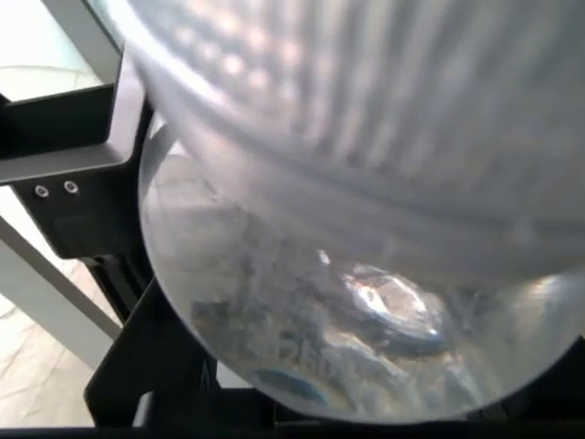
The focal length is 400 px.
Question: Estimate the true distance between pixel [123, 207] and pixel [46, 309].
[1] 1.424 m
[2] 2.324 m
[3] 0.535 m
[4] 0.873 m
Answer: 4

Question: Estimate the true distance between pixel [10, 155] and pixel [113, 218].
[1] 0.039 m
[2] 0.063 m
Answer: 2

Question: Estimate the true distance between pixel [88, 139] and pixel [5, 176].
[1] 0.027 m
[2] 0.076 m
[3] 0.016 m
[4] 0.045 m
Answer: 4

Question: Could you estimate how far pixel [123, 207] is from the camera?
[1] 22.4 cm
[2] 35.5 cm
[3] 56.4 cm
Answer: 1

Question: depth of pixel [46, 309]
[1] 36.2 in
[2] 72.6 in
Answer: 1

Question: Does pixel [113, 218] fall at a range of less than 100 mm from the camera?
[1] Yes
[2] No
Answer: 2

